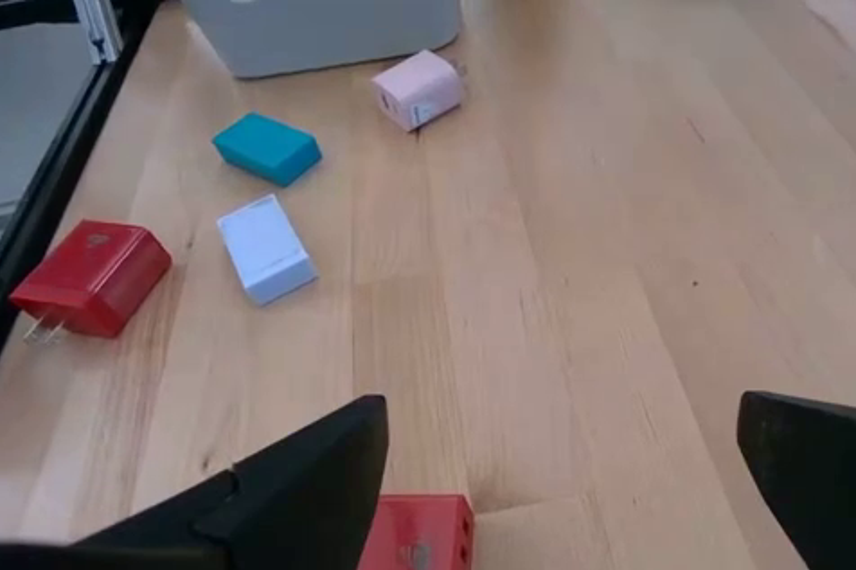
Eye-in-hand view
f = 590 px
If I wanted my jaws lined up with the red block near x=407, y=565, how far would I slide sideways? Left by 46 millimetres.
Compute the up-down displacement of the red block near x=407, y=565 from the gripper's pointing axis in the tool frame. Down by 85 millimetres.
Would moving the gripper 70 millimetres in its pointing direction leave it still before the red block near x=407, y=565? No.
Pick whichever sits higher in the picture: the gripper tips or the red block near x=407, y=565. The gripper tips.
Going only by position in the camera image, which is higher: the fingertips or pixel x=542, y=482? The fingertips.
